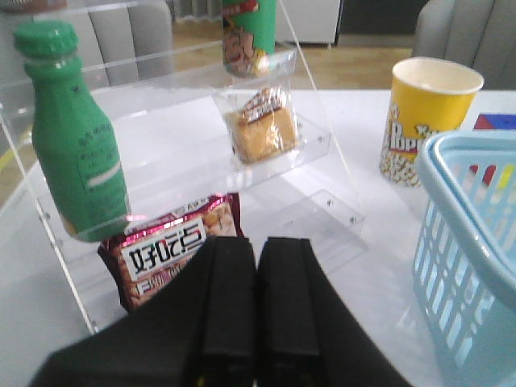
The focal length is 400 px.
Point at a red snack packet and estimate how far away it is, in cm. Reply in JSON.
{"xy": [146, 257], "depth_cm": 36.3}
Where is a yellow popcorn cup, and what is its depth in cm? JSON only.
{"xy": [434, 90], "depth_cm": 50.5}
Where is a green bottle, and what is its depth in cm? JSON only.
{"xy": [74, 141], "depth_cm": 32.1}
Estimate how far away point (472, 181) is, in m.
0.43
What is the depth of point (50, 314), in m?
0.44
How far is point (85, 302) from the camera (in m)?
0.45
